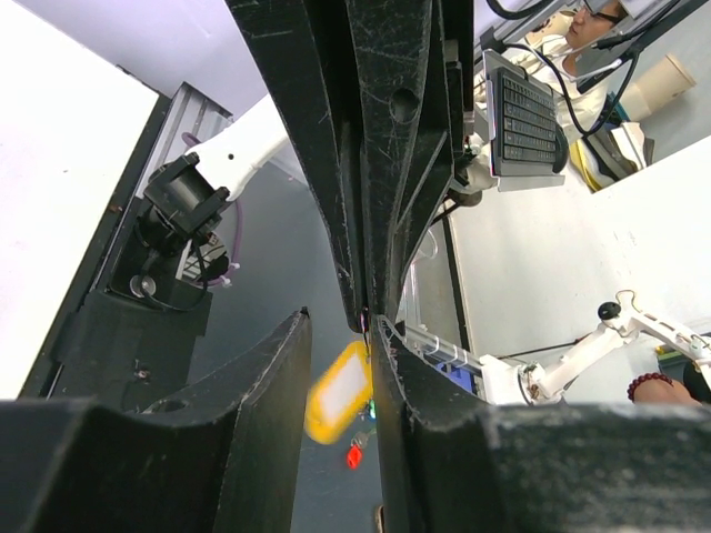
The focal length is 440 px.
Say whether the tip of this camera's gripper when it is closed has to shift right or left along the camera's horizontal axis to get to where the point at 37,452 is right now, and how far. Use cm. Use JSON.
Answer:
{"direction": "left", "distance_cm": 1.8}

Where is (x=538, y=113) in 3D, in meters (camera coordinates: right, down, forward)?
(0.313, -0.267, 0.734)

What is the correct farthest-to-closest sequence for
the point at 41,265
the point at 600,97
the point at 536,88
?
the point at 600,97 → the point at 536,88 → the point at 41,265

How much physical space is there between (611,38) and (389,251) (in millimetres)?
517

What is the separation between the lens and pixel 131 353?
48.6cm

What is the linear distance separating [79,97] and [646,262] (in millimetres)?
2269

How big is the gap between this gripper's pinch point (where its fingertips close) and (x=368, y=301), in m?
0.013

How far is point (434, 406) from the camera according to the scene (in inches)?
2.87

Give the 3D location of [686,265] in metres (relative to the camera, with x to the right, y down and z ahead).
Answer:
(1.467, -0.024, 1.902)

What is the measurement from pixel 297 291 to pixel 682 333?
69.8cm

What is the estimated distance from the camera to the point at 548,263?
239.2cm

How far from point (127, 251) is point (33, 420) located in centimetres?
54.6

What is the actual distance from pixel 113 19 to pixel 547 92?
2.351 feet

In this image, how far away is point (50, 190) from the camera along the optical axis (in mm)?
498

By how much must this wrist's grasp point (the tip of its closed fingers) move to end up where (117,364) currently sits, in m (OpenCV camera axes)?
(-0.251, 0.084, 0.321)

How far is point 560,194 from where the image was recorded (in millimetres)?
2503

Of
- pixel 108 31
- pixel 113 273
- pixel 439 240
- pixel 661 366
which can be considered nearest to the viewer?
pixel 113 273

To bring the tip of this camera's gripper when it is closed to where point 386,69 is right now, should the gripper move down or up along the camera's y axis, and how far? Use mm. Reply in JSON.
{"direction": "up", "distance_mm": 73}

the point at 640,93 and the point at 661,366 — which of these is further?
the point at 640,93

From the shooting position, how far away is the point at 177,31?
0.646 m

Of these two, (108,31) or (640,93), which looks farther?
(640,93)

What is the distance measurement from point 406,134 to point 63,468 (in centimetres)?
11.8

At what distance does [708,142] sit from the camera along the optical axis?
2030mm

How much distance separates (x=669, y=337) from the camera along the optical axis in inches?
31.20

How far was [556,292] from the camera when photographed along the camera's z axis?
90.26 inches

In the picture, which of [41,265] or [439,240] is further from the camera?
[439,240]

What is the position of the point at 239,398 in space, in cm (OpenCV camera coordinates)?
(-2.1, 2.3, 7.9)
